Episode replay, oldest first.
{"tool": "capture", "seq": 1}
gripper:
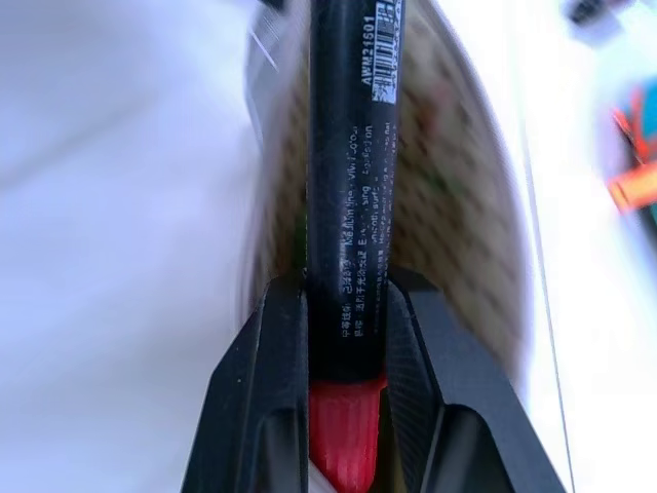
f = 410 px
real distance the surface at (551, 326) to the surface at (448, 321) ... 258 millimeters
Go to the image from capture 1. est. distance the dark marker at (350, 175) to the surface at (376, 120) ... 11 millimeters
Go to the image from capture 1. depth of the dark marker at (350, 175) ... 78 millimeters
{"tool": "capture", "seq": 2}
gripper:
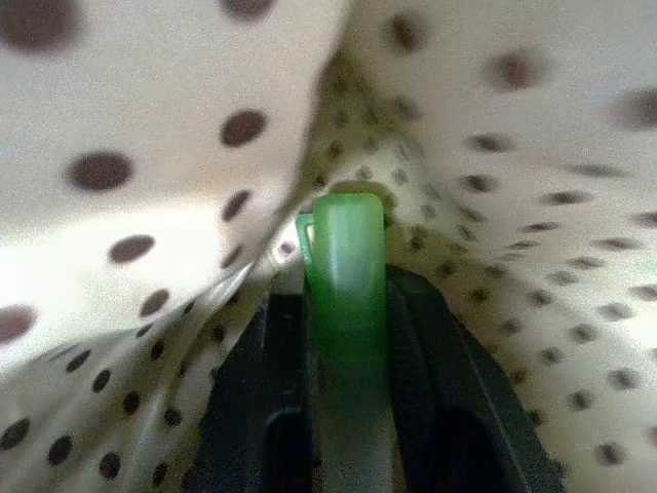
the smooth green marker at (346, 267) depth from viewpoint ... 87 millimeters
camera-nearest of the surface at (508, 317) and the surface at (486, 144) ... The surface at (486, 144)
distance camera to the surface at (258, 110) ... 61 millimeters
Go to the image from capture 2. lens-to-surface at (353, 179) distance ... 101 millimeters
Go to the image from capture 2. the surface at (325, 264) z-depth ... 87 millimeters
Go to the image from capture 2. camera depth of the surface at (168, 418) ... 92 millimeters
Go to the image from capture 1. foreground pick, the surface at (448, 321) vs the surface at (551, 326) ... The surface at (448, 321)
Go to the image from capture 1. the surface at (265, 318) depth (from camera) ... 71 millimeters
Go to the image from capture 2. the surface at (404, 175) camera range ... 98 millimeters
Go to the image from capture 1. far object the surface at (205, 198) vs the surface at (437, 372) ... The surface at (205, 198)
